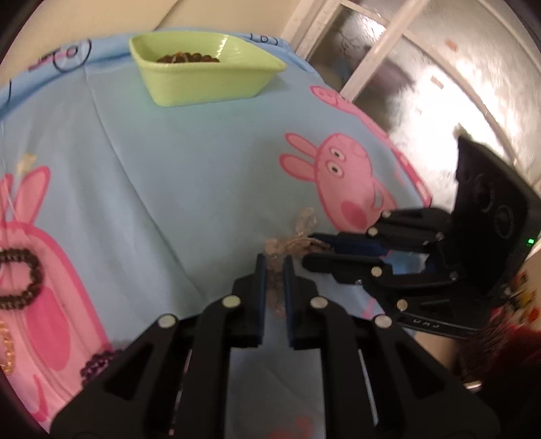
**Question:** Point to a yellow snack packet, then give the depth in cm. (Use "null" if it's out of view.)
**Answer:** null

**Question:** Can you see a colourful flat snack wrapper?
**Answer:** No.

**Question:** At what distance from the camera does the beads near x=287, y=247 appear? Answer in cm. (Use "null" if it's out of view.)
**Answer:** 14.1

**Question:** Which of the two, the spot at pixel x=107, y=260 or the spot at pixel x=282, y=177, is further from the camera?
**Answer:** spot at pixel x=282, y=177

